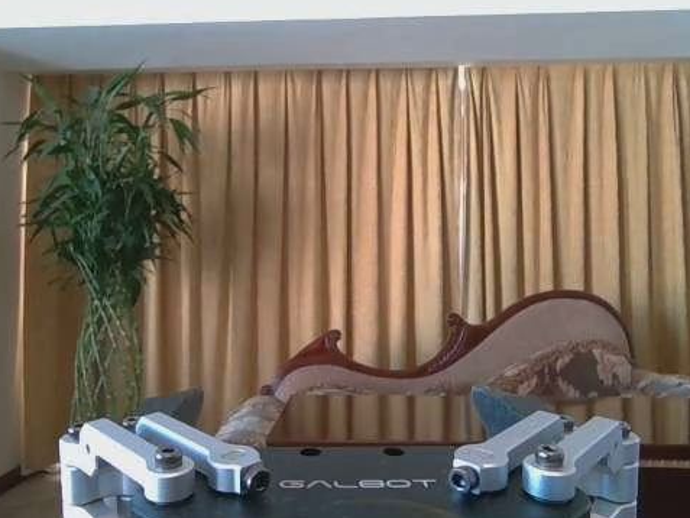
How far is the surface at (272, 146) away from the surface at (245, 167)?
0.20 m.
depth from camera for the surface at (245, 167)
3.26 m.
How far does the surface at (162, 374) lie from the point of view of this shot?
3.17 m.
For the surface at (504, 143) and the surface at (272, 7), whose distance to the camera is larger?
The surface at (504, 143).
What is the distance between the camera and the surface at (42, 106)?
3.16 m.
